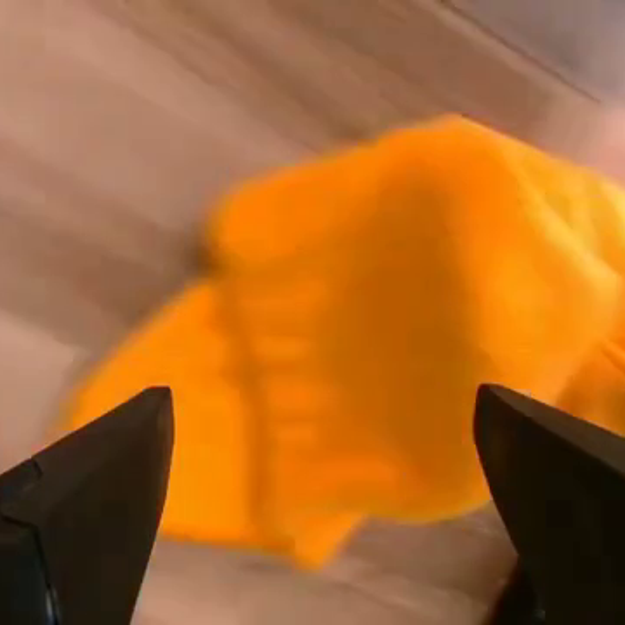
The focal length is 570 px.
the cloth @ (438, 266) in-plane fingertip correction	right 3.6 cm, then up 1.1 cm
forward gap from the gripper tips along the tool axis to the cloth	6.2 cm
